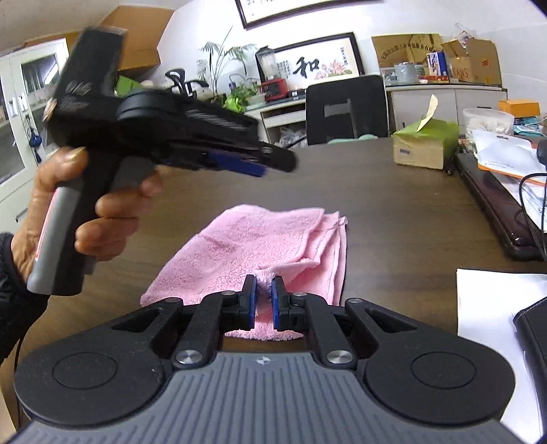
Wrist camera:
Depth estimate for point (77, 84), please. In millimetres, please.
107 millimetres
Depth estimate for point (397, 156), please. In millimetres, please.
373 millimetres
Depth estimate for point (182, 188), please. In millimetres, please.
599 millimetres
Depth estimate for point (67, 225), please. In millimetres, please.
122 millimetres
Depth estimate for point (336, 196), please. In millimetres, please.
339 millimetres
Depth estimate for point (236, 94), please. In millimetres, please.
1673 millimetres
